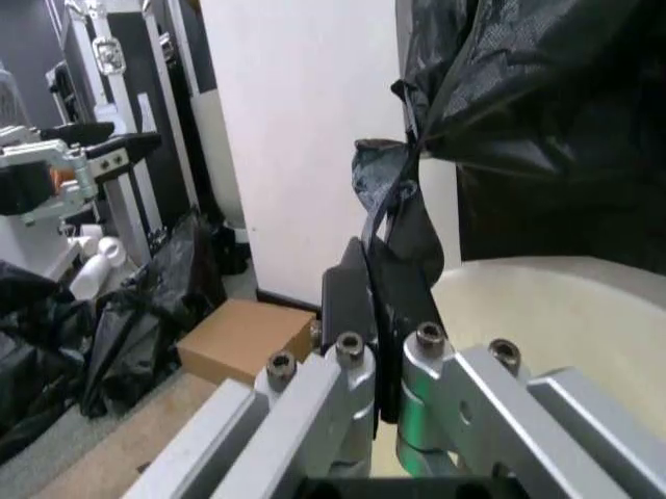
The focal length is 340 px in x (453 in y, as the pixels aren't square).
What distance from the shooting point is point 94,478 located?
614 mm

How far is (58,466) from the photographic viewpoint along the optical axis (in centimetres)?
65.2

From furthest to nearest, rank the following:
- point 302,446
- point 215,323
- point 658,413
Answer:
point 215,323 > point 658,413 > point 302,446

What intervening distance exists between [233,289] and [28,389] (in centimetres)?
53.2

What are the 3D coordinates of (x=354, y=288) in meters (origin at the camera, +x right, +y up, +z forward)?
(0.008, -0.009, 0.109)

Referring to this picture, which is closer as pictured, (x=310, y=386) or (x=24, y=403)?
(x=310, y=386)

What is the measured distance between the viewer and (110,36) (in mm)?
1035

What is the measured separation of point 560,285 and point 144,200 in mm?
1192

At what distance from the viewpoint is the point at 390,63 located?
0.543m

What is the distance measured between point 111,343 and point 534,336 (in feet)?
2.782

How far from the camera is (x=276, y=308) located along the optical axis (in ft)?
2.786

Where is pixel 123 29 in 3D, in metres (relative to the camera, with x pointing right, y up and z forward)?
(-0.648, 0.532, 1.060)

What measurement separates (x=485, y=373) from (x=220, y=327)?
0.827 meters

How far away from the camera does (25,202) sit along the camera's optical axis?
0.238 meters

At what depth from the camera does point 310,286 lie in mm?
838

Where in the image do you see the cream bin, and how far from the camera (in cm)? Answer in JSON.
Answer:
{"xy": [562, 313], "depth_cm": 31.0}

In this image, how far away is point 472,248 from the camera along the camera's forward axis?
48.4 centimetres

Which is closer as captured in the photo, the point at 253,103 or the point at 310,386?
the point at 310,386
